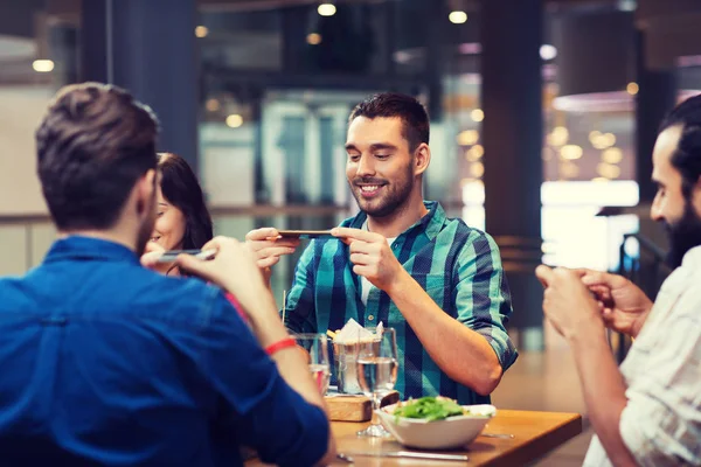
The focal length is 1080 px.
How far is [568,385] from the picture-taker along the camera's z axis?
26.3 feet

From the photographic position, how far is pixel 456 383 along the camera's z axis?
3021 millimetres

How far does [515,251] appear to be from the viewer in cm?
1021

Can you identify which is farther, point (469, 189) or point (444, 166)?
point (469, 189)

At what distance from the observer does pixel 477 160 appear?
869 inches

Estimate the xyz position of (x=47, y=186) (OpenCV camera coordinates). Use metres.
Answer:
(-0.48, -0.07, 1.70)

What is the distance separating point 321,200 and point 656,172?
10.4 meters

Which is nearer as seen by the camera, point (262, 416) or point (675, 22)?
point (262, 416)

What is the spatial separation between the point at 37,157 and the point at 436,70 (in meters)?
11.4

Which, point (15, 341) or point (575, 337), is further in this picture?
point (575, 337)

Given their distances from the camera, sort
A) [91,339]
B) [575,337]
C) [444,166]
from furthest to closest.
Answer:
[444,166]
[575,337]
[91,339]

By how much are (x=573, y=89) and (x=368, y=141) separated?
1092cm

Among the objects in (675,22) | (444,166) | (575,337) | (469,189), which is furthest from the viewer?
(469,189)

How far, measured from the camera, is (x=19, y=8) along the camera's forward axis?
34.3ft

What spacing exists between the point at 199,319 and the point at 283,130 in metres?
10.8

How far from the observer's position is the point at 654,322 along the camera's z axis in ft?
6.74

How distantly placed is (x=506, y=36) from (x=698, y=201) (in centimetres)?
808

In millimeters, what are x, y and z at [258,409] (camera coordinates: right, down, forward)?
(-141, 271, 1671)

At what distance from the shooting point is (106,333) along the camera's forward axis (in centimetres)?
162

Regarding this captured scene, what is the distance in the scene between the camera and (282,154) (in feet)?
40.7

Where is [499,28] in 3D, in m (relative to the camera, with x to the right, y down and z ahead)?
(1.38, -1.90, 10.02)

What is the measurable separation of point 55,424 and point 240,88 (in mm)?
10739

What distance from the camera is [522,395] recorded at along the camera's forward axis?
7555 mm
